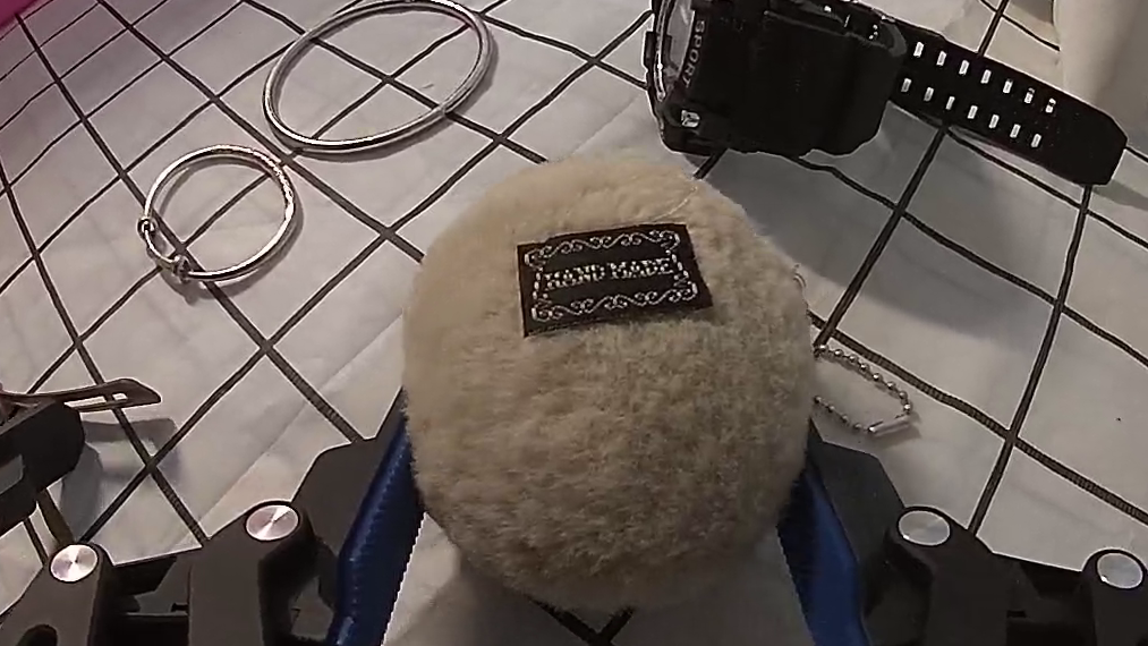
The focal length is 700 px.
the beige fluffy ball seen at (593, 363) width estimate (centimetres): 5.7
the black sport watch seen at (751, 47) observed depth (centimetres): 13.5
